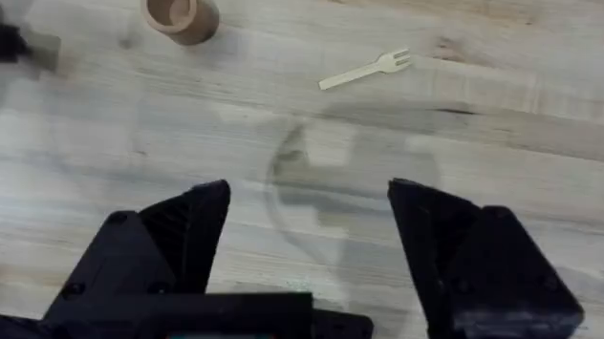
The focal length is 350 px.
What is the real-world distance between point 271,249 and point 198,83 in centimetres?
22.5

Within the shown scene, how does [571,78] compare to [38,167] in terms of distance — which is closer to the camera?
[571,78]

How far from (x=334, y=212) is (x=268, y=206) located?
3.30 inches

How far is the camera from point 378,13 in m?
0.406

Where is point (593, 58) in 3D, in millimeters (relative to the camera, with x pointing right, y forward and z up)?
(344, 405, 131)

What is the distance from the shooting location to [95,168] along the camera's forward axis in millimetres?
437

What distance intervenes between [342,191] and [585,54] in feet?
1.079

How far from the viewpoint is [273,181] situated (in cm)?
43.5

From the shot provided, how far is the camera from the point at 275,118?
425 millimetres

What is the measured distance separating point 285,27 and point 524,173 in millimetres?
340

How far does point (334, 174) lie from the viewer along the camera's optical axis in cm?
43.1

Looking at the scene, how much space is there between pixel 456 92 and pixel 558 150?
5.71 inches

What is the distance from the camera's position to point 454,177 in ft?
1.401

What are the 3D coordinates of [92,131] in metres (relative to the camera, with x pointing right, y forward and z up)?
(-0.257, 0.432, 0.047)

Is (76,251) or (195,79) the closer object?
(195,79)

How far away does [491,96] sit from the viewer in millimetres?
414

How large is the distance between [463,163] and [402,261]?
0.468 feet

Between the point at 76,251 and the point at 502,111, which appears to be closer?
the point at 502,111

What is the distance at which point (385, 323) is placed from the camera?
0.454 metres

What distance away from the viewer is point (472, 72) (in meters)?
0.411

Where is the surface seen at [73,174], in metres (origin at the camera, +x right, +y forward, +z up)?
(-0.285, 0.439, -0.006)
